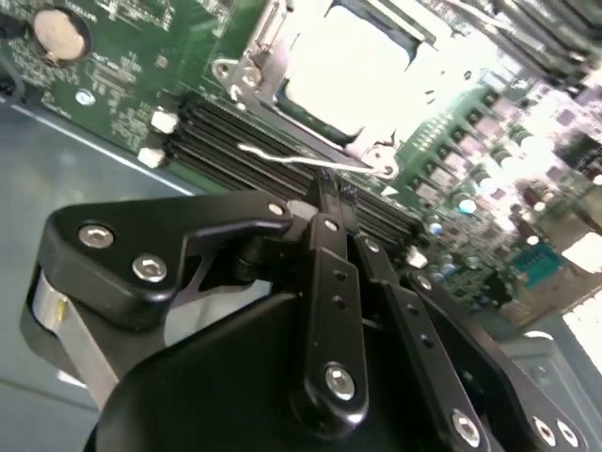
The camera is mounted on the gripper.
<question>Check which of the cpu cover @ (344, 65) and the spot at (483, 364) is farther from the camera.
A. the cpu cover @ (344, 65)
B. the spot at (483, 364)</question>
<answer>A.</answer>
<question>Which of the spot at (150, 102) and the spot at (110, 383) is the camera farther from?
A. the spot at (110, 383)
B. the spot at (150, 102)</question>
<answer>B.</answer>
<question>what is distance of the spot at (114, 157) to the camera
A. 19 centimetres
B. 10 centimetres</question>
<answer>A.</answer>
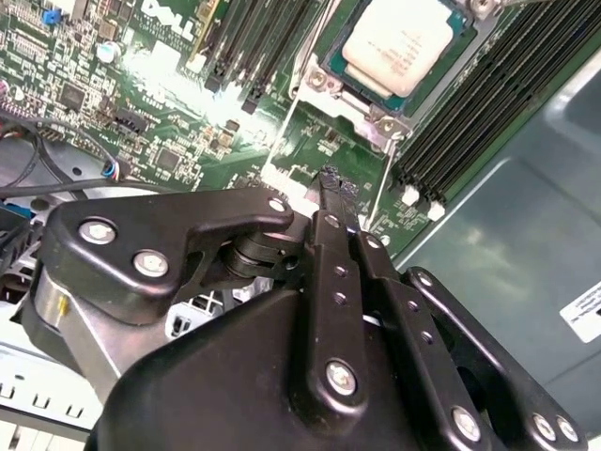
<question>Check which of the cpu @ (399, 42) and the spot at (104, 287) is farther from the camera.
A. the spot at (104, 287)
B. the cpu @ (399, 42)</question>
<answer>B.</answer>
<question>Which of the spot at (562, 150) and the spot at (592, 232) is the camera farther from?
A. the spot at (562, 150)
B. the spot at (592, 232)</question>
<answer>A.</answer>
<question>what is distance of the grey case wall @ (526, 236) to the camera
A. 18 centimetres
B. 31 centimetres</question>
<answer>A.</answer>
